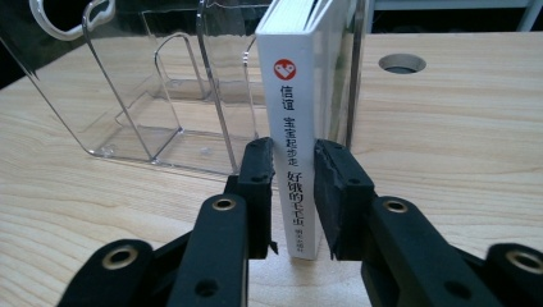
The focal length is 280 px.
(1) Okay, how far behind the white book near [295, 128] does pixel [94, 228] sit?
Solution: Estimated 10.7 cm.
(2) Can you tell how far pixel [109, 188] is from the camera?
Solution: 23.1 cm or so.
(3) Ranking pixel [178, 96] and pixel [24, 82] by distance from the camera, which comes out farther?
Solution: That's pixel [24, 82].
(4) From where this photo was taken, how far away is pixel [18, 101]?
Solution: Approximately 37.6 cm.
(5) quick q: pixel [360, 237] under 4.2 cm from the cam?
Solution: no
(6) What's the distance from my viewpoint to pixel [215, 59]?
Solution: About 15.5 cm from the camera.
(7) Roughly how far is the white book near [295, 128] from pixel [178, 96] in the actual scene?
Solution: 26.0 cm or so.
